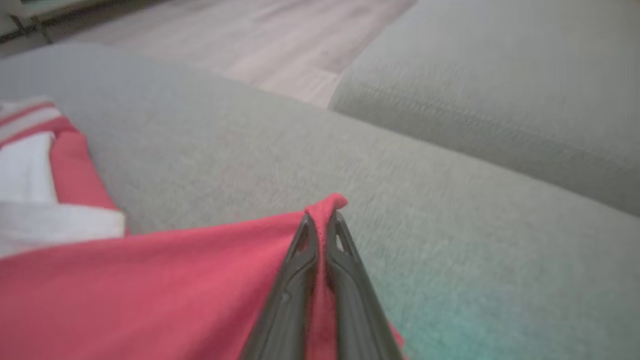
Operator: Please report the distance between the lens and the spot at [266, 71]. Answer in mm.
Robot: about 1131 mm
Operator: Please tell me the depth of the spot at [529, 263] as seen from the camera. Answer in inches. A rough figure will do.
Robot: about 5 in
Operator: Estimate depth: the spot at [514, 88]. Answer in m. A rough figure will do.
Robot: about 0.31 m
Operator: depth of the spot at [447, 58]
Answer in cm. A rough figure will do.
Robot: about 37 cm
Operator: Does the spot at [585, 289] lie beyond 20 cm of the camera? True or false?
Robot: false
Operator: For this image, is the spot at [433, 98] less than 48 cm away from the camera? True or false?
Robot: true
